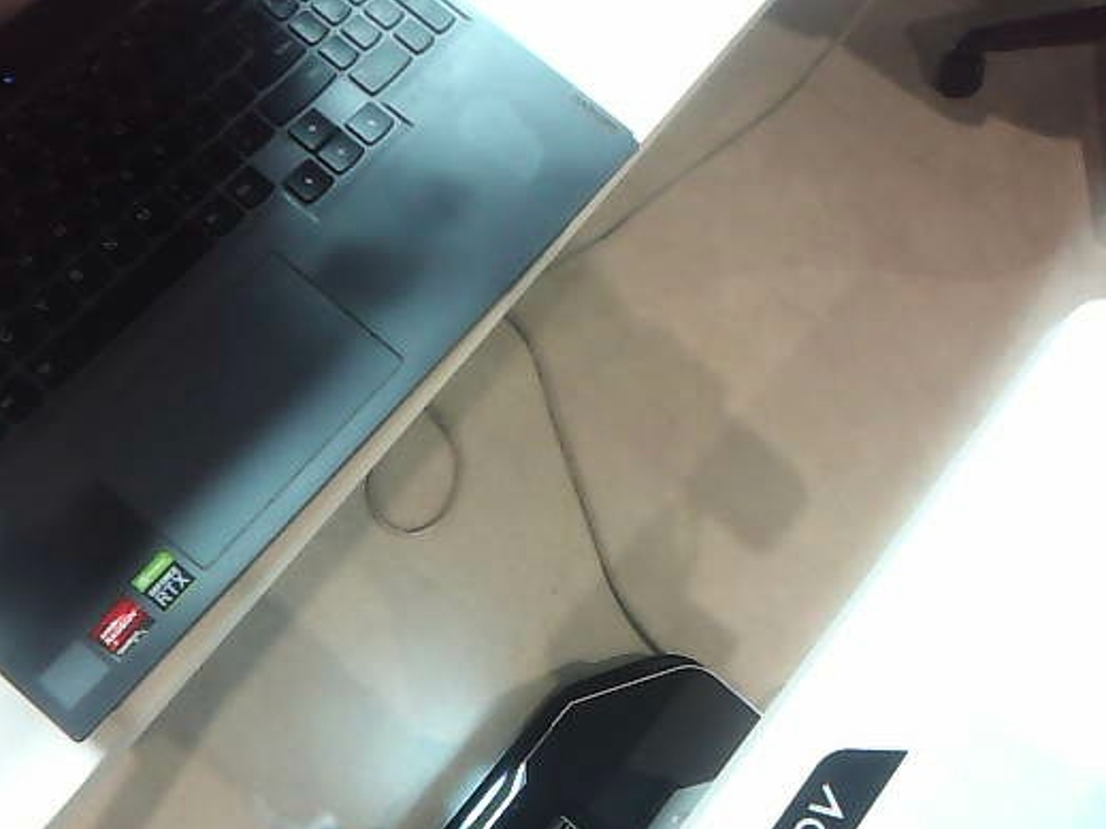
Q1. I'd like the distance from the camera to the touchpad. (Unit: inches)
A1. roughly 16 inches

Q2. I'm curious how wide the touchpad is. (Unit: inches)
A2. roughly 3 inches

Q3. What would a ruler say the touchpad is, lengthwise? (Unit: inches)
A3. roughly 5 inches

